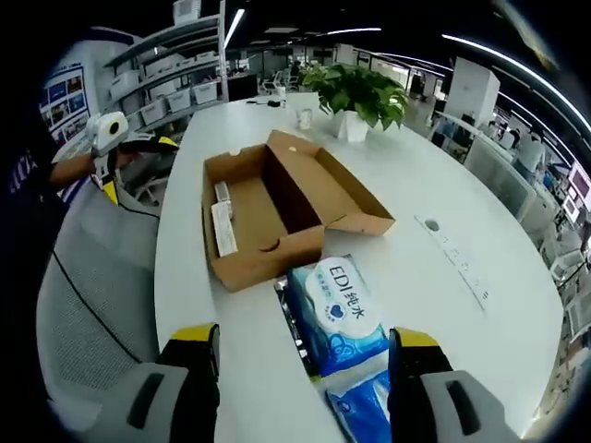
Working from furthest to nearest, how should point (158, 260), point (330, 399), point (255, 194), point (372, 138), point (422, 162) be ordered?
point (372, 138)
point (422, 162)
point (255, 194)
point (158, 260)
point (330, 399)

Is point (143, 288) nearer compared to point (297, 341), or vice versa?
point (297, 341)

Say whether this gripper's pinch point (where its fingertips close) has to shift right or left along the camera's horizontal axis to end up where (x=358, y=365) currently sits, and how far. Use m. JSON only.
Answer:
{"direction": "right", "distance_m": 0.062}

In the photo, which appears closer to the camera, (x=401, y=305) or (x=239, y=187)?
(x=401, y=305)

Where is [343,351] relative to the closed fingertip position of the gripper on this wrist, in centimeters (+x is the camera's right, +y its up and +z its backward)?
(3.1, -6.6, -5.3)

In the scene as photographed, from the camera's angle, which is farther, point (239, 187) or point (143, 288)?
point (239, 187)

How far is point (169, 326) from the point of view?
0.760 ft

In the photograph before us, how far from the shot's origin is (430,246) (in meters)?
0.35

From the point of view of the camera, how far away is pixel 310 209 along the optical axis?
28.0 cm

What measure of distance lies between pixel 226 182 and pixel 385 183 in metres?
0.41

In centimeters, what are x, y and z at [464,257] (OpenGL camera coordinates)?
(36.2, -4.5, -33.4)

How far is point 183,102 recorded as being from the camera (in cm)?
146.6

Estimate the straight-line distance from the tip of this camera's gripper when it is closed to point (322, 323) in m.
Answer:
0.07

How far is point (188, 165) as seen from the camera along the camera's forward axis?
53.3cm

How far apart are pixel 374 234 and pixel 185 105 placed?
2.39 metres

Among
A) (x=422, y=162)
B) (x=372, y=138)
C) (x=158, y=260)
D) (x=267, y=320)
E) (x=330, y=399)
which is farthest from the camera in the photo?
(x=372, y=138)

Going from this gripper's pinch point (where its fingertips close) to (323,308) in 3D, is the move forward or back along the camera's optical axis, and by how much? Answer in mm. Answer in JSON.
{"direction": "forward", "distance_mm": 74}

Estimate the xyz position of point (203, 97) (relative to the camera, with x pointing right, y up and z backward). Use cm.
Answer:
(-112.8, 157.5, -153.5)

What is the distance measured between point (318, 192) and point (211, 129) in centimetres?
76.7

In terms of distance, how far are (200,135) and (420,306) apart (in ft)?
3.31

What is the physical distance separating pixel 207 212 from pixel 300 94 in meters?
1.60

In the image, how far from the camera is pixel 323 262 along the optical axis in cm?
25.1

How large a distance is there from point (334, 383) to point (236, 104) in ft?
5.21

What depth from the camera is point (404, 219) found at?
399 millimetres

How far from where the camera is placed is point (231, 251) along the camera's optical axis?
9.97 inches

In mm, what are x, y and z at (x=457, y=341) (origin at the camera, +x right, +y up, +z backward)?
(263, -177, -223)

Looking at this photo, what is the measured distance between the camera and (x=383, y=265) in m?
0.32
